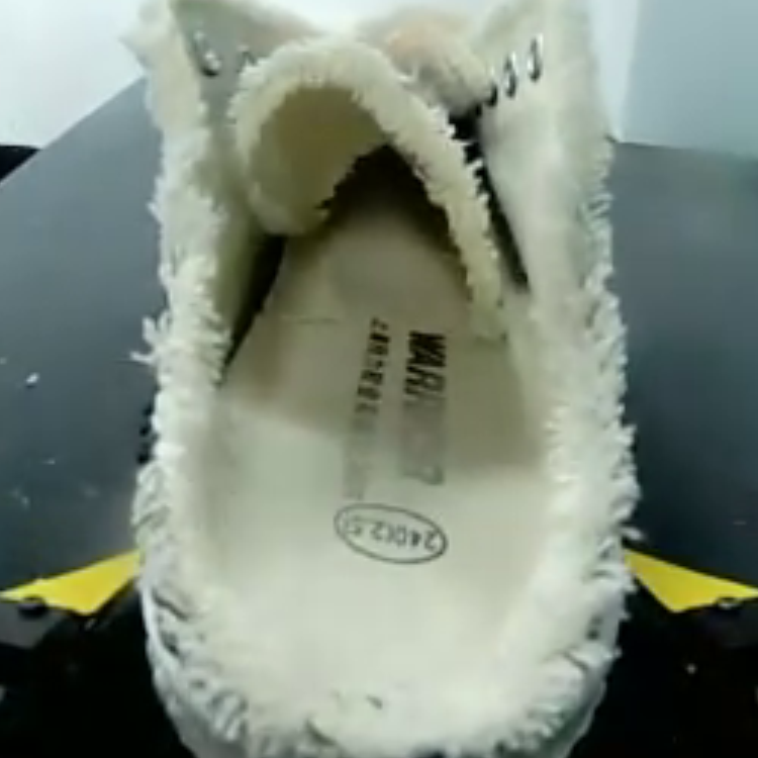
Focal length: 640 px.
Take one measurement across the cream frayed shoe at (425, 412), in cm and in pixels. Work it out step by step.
Physical size: about 6.5 cm
Endpoints: (153, 412), (623, 412)
Size in pixels = 623 - 153 = 470 px
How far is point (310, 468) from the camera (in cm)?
10.5
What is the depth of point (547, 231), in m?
0.10
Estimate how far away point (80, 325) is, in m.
0.19
